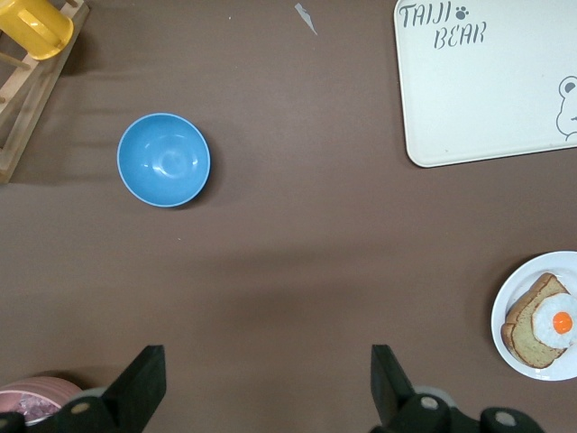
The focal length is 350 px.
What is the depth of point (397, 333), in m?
0.594
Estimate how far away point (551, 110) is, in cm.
55.0
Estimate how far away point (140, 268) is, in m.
0.578
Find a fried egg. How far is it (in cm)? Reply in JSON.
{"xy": [554, 323], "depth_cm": 54.5}
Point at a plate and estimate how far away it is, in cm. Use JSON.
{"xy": [501, 314], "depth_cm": 57.2}
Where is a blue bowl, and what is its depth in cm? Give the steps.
Pixel: (163, 160)
Edge pixels: (116, 160), (211, 160)
Span in the image = 211 - 116 = 95 px
True span ≈ 13.9 cm
Depth = focal length · true span / span in the image = 350 · 13.9 / 95 = 51.2 cm
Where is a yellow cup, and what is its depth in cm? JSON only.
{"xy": [33, 25], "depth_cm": 44.3}
